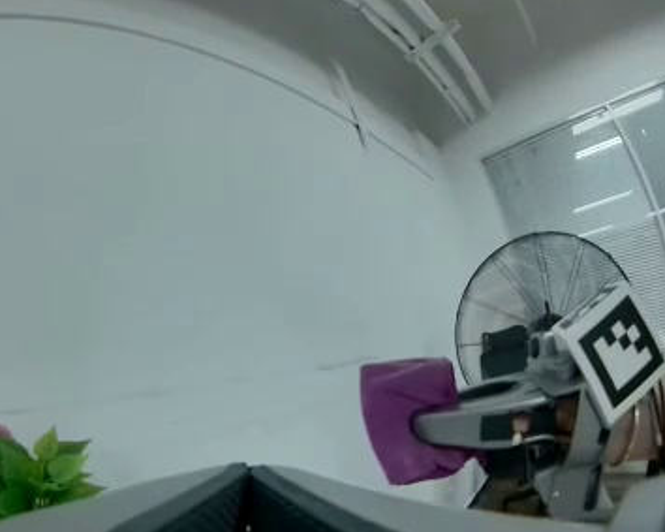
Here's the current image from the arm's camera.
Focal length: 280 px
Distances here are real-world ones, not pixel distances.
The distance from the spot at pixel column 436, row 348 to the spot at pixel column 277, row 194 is 1.02 metres.
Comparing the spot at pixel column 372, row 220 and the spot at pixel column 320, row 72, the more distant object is the spot at pixel column 320, row 72.
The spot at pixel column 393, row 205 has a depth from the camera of 1.43 metres.
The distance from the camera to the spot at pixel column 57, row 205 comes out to 0.39 metres.
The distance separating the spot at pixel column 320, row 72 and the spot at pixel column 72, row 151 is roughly 1.41 metres.
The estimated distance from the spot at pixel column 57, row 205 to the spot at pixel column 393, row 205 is 1.32 metres.
